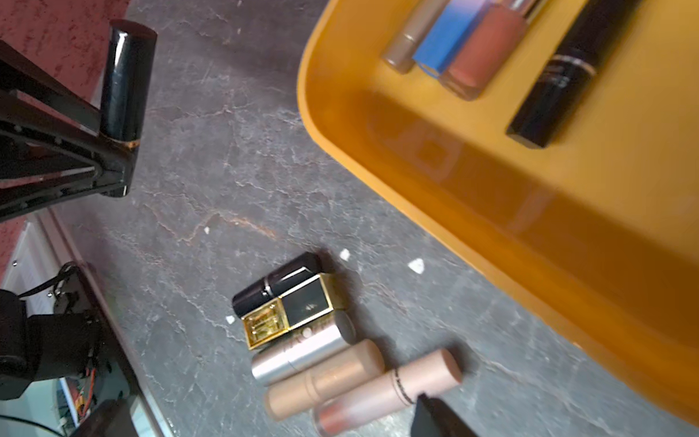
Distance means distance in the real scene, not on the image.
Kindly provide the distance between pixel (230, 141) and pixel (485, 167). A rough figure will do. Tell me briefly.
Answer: Straight line: 8 in.
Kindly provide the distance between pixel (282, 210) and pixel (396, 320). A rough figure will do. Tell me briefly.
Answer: Straight line: 5 in.
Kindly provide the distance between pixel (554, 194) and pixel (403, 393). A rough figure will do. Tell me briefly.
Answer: Straight line: 5 in.
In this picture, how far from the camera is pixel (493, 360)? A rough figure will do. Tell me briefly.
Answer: Close to 9 in.
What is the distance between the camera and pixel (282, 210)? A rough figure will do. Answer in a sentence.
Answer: Its depth is about 12 in.
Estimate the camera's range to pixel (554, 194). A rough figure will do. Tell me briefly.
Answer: Roughly 9 in from the viewpoint.
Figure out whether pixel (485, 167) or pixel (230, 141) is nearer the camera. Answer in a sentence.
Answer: Pixel (485, 167) is in front.
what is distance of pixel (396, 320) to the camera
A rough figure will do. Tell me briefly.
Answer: 10 in, roughly.
